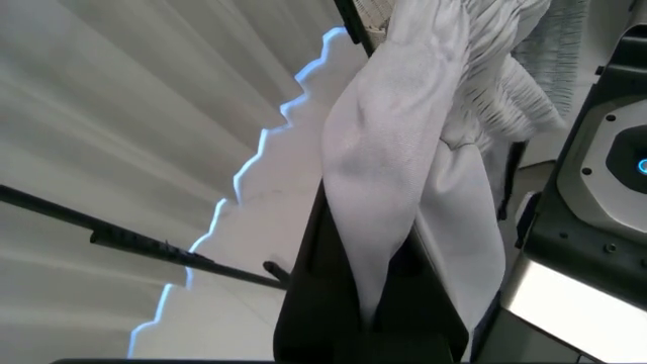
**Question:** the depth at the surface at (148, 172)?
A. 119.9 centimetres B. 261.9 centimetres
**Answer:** A.

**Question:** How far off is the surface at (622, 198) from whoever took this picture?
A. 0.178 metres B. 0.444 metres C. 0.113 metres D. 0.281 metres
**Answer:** D.

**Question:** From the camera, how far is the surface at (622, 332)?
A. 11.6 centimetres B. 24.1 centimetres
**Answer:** B.

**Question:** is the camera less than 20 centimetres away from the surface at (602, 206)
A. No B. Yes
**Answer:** A.

